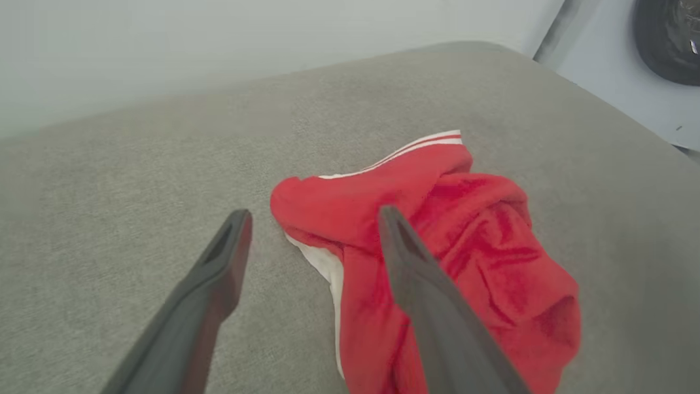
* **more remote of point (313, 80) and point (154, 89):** point (154, 89)
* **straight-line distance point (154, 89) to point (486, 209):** 53.6 centimetres
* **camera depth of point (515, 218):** 17.9 centimetres
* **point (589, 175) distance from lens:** 34.6 centimetres
